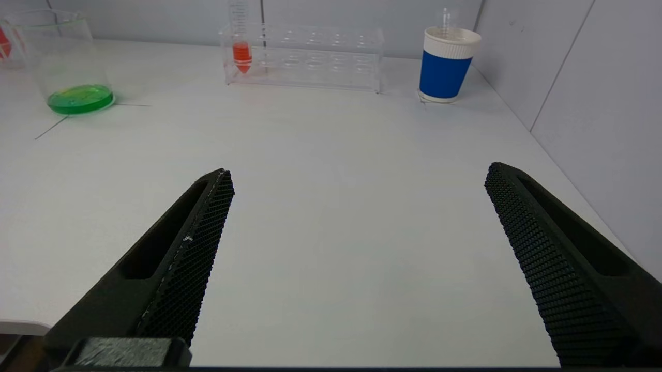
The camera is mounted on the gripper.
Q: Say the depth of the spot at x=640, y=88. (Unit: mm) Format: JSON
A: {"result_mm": 291}
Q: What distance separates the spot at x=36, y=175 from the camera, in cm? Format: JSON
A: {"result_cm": 32.6}
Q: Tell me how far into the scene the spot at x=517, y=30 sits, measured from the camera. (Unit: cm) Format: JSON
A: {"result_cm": 48.8}
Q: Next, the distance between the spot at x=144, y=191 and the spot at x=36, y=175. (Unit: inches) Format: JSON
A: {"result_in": 4.5}
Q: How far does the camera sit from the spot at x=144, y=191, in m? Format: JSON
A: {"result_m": 0.315}
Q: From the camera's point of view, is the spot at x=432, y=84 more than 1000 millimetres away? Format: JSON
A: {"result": false}
